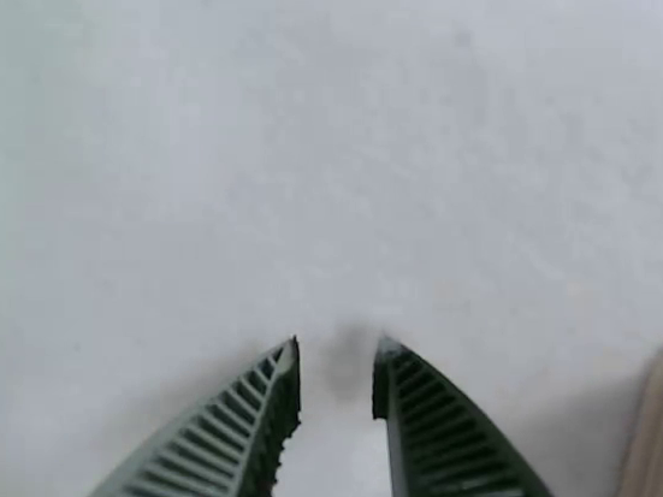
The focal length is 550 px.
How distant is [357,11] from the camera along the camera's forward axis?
12.4 cm

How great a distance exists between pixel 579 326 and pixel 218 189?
3.54 inches

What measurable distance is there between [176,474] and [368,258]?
64 millimetres

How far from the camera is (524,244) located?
5.00 inches

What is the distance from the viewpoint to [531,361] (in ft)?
0.425

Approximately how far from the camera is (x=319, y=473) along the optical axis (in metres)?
0.135

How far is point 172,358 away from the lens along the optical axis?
13.2cm

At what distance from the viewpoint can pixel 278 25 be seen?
0.124 meters

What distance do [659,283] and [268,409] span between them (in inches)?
3.63

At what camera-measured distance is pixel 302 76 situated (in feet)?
0.410

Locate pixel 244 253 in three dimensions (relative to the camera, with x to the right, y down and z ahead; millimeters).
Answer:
(-21, 1, 129)

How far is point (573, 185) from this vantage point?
12.5 centimetres

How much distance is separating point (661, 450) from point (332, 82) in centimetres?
11.2

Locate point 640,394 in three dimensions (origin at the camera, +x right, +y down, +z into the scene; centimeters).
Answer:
(7.2, 3.4, 13.0)

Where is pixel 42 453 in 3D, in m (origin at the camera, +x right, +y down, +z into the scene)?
(-0.072, 0.051, 0.135)

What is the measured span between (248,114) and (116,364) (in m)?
0.068

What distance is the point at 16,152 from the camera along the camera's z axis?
129mm

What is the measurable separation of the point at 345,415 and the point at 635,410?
68mm
